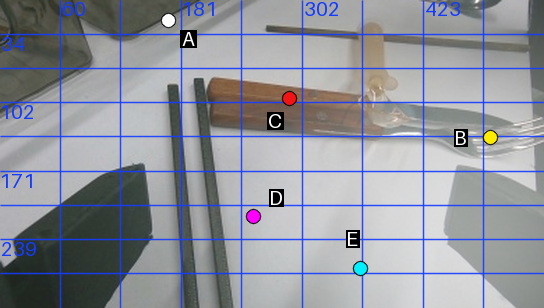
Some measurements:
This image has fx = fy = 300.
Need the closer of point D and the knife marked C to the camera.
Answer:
point D
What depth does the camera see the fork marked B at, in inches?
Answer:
7.5 inches
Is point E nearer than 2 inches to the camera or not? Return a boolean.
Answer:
false
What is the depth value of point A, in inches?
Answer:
8.7 inches
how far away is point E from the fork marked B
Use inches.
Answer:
5.1 inches
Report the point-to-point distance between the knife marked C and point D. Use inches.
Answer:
2.9 inches
